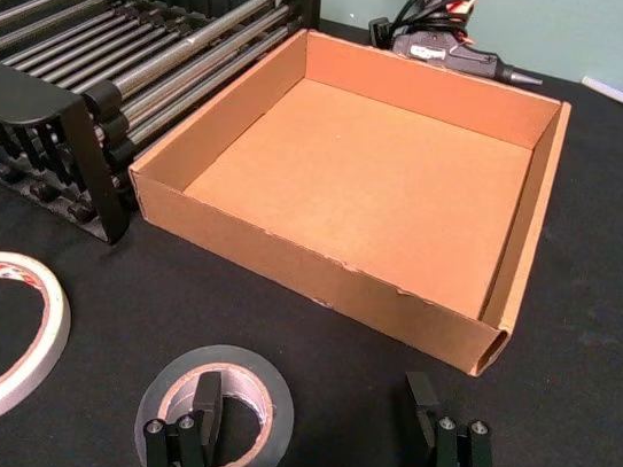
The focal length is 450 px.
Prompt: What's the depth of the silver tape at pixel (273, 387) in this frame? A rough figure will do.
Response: I'd estimate 18 cm.

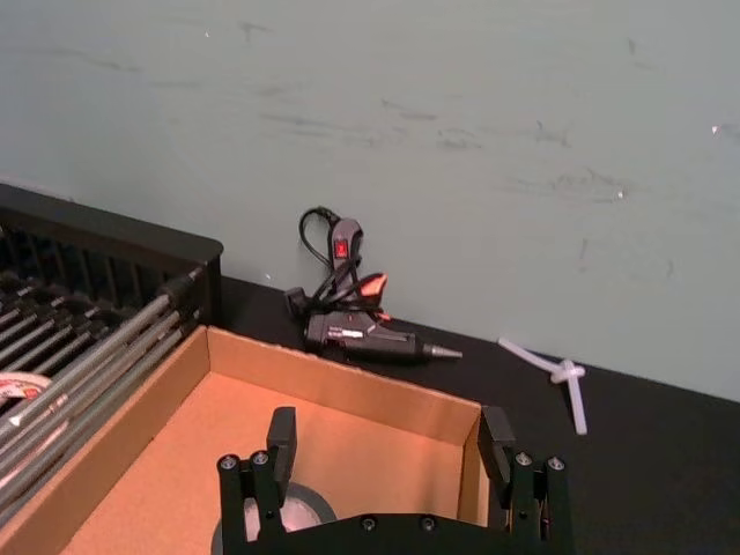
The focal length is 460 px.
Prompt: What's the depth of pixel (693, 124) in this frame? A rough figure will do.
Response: I'd estimate 28 cm.

